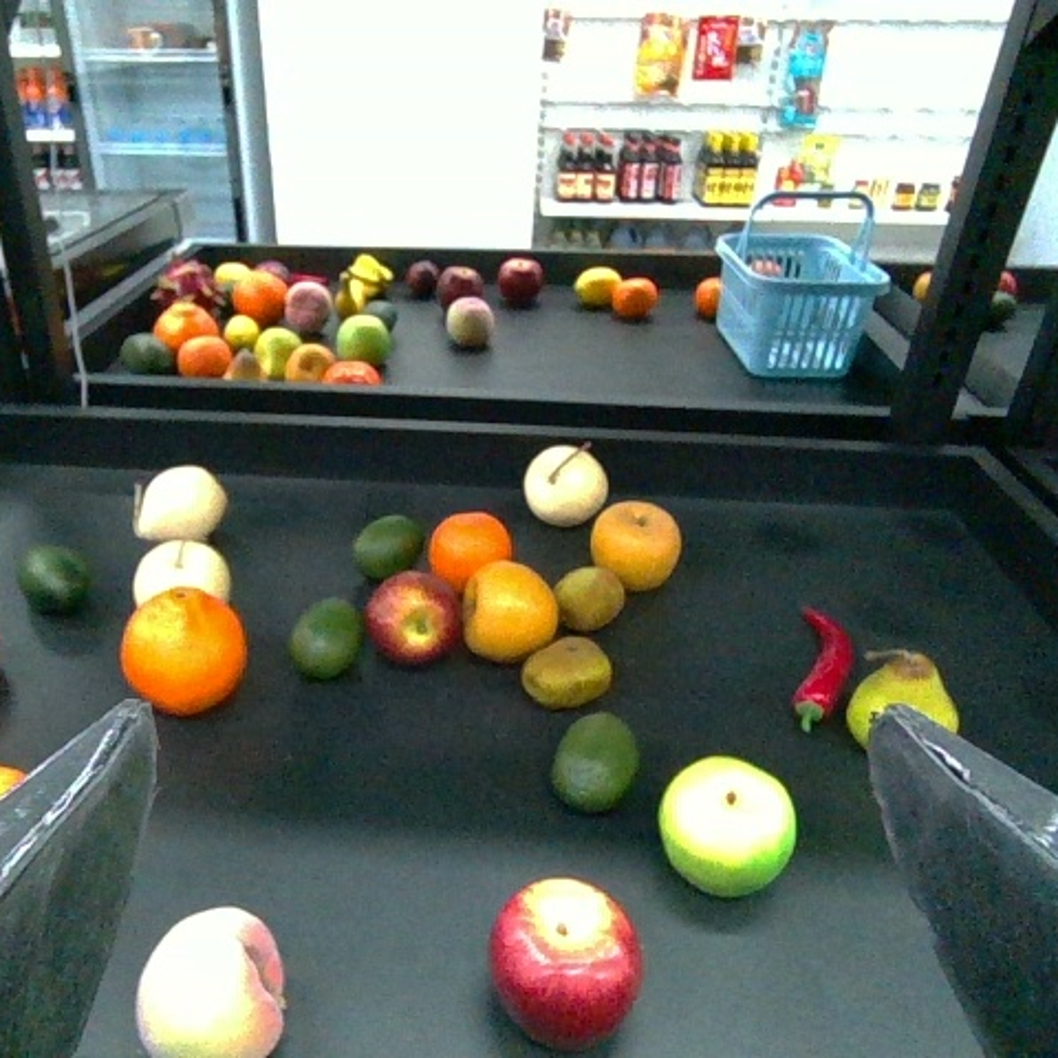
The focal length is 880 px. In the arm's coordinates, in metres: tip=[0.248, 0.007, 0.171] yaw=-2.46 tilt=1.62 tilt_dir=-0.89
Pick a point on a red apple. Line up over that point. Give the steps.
Red apple: at (565, 959)
Going straight down, the gripper lands: below the picture
Error right in the picture ≈ 0.053 m
Error up in the picture ≈ 0.221 m
Picture right, in the arm's axes = (cos(yaw), sin(yaw)) = (cos(-2.46), sin(-2.46)) = (-0.777, -0.630)
Picture up, in the arm's axes = (-sin(yaw), cos(yaw)) = (0.630, -0.777)
Move = error right × picture right + error up × picture up = 0.053 × (-0.777, -0.630) + 0.221 × (0.630, -0.777) = (0.098, -0.205) m
New position = tip + move = (0.248, 0.007) + (0.098, -0.205) = (0.346, -0.198) m
Distance to move = √(0.098² + (-0.205)²) = 0.227 m
Lined up already (within 0.02 m)? 0.227 ≥ 0.02, so no
